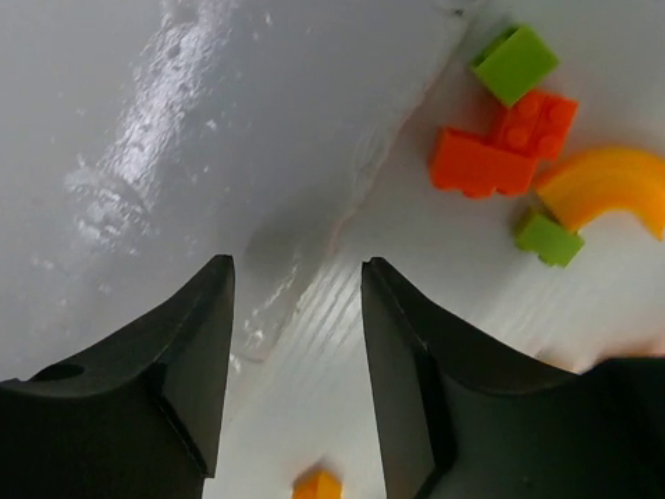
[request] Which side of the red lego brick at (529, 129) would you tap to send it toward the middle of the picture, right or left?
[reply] right
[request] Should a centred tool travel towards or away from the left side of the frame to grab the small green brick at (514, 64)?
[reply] away from
